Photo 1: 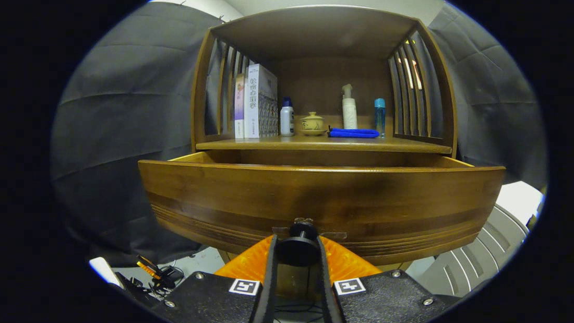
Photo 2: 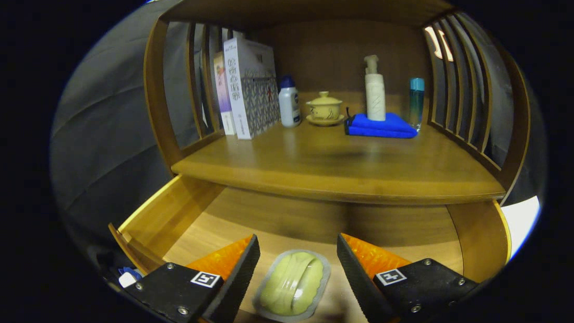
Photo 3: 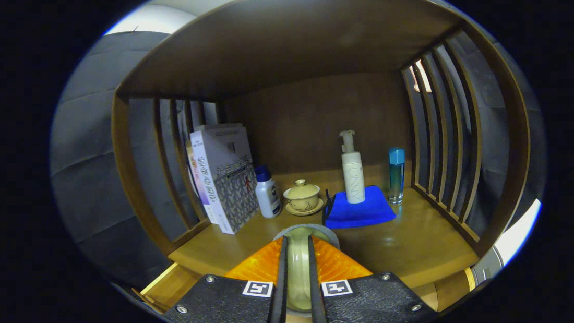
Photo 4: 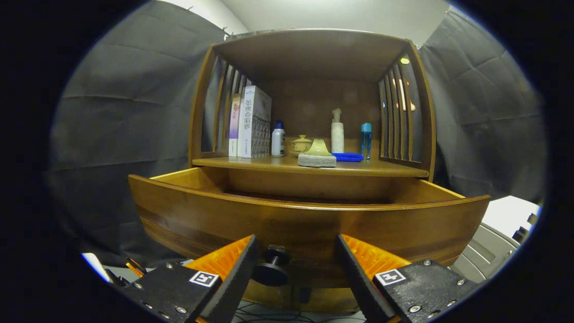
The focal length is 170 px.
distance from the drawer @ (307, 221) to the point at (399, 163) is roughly 40 cm
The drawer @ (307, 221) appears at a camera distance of 14 cm.
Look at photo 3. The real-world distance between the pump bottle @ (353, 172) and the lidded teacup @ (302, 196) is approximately 12 cm.
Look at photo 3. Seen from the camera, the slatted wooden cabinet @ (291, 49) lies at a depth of 22 cm.
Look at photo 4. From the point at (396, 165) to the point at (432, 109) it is 21 cm.
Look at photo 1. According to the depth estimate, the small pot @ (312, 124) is 49 cm from the camera.
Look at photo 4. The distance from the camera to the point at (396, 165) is 39 cm.
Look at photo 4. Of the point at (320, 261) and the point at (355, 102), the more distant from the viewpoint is the point at (355, 102).
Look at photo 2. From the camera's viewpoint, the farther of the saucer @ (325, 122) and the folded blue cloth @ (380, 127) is the saucer.
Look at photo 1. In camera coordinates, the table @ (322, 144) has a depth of 27 cm.
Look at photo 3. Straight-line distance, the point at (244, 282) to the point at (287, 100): 44 cm.
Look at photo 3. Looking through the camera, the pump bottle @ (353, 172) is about 34 cm away.
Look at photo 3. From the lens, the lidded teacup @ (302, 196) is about 34 cm away.
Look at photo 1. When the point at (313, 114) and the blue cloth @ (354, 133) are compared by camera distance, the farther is the point at (313, 114).
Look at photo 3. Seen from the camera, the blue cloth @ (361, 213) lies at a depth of 29 cm.
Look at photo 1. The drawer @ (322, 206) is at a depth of 15 cm.
